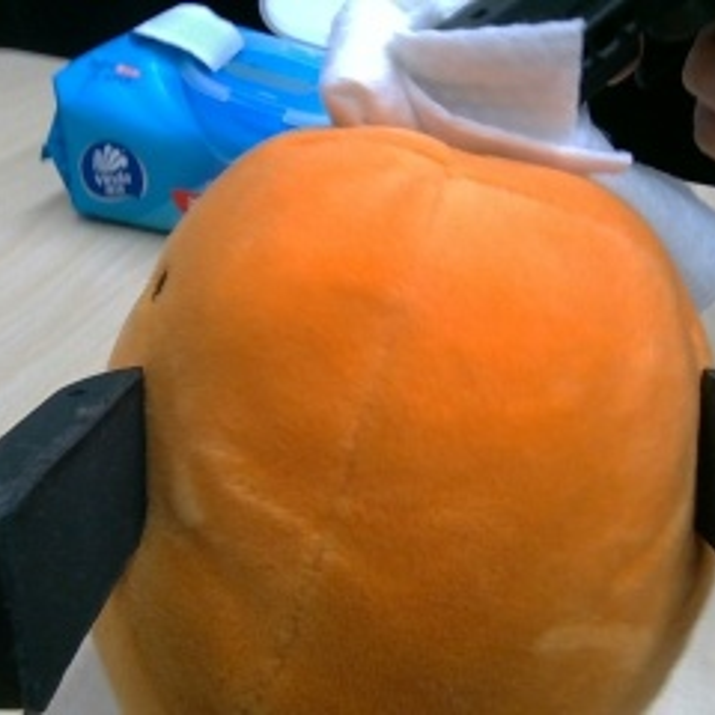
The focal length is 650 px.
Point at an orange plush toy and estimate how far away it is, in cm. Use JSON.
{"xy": [415, 341], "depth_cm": 7.3}
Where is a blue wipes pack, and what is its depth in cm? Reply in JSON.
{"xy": [195, 84], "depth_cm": 28.7}
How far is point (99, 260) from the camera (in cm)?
29.7
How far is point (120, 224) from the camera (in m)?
0.320
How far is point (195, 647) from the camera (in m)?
0.079
